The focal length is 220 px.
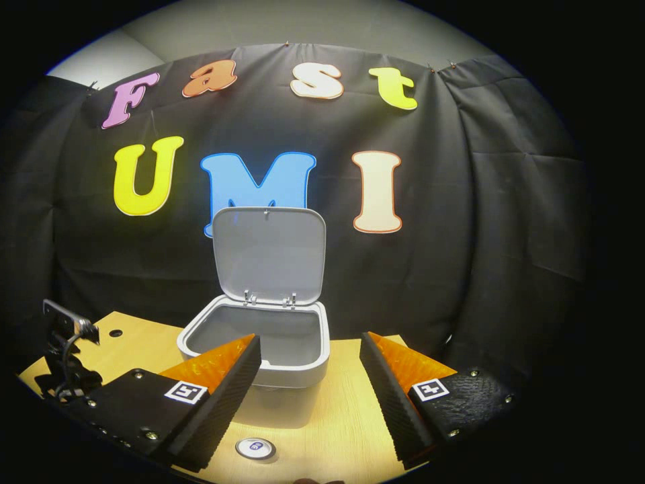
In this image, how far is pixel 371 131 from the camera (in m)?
0.60

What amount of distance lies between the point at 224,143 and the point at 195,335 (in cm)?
59.2

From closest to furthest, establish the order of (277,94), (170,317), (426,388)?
(426,388) → (277,94) → (170,317)

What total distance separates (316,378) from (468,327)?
68.9 cm

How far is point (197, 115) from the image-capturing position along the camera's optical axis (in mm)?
503

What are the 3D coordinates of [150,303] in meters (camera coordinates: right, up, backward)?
(-0.642, -0.258, -0.581)

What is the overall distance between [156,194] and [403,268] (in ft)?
2.81

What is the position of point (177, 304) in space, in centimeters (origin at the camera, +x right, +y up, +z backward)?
(-51.1, -25.0, -60.3)

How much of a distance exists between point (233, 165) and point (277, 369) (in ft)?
1.96

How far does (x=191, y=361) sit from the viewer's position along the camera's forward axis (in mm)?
86

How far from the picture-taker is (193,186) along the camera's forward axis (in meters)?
0.55

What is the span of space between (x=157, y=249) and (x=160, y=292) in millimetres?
183

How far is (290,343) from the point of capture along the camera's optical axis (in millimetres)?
369

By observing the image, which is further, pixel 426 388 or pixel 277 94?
pixel 277 94

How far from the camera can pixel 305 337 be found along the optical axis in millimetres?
367

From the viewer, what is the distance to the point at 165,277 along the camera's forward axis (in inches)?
22.82

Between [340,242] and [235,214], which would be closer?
[235,214]

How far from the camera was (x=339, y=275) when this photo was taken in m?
0.66

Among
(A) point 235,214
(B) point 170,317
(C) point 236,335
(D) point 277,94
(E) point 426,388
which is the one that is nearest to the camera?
(E) point 426,388

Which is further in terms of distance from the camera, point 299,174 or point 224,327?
point 299,174

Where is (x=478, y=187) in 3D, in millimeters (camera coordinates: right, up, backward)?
(559, 222, -598)

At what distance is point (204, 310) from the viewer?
0.956 ft

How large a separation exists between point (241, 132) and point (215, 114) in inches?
5.36
